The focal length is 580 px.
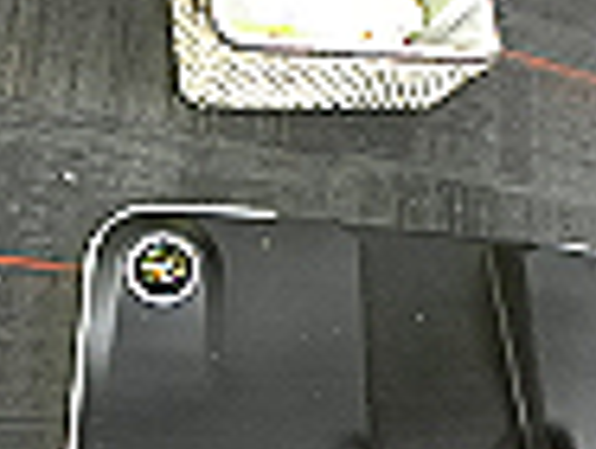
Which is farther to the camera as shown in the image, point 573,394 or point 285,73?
point 285,73

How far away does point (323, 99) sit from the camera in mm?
805

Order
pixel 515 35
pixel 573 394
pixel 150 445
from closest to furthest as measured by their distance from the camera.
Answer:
pixel 150 445 < pixel 573 394 < pixel 515 35

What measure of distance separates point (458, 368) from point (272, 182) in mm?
373

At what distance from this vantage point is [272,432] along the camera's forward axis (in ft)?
1.499

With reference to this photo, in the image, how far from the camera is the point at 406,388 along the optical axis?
52.4cm

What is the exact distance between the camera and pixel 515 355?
56.4 centimetres

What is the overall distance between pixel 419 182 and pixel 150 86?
0.408 m

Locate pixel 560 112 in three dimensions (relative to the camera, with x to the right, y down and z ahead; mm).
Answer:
(470, -200, 1009)

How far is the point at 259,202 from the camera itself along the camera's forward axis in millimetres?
785

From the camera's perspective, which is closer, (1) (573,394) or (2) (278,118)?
(1) (573,394)

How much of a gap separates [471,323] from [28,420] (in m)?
0.494

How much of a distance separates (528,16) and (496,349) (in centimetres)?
70.9

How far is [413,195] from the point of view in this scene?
0.873m

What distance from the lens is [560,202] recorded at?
3.180ft

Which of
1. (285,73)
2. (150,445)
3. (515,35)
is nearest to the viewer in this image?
(150,445)

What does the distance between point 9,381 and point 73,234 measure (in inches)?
7.05

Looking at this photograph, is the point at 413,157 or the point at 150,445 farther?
the point at 413,157

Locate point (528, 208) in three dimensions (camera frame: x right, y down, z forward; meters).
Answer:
(0.388, -0.027, 0.944)

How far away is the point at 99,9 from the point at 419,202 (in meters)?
0.508

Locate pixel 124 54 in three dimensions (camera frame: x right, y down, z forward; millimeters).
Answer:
(-218, -215, 765)

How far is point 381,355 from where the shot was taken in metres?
0.523

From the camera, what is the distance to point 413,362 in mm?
533
